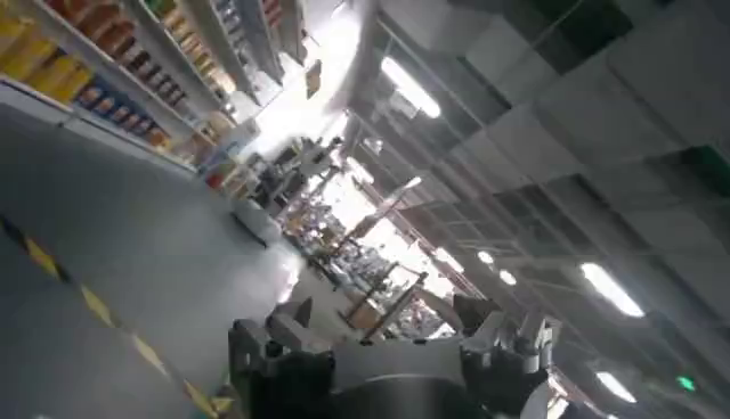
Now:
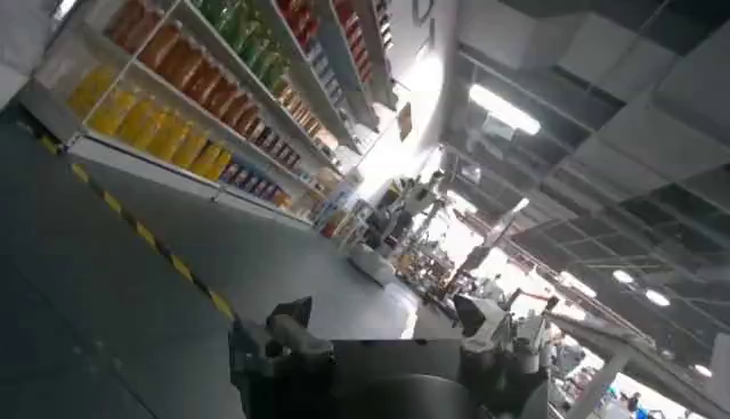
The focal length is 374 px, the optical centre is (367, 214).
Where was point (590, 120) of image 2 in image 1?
[482, 115]
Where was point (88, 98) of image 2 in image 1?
out of view
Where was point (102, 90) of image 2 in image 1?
out of view
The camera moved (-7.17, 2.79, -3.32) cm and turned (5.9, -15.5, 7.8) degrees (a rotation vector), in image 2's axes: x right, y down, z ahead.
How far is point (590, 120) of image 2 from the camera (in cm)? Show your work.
Same point in image 1: (482, 115)
Lens distortion: small
With the camera's turn undone = (482, 115) rotated by (-5.9, 15.5, -7.8) degrees = (587, 122)
Shift in x = 587 − 590 = -3 px, too small to triangulate
Depth ≈ 363.2 cm
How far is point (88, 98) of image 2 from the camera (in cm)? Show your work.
Same point in image 1: out of view, so can't triangulate
Depth ≈ 142.4 cm
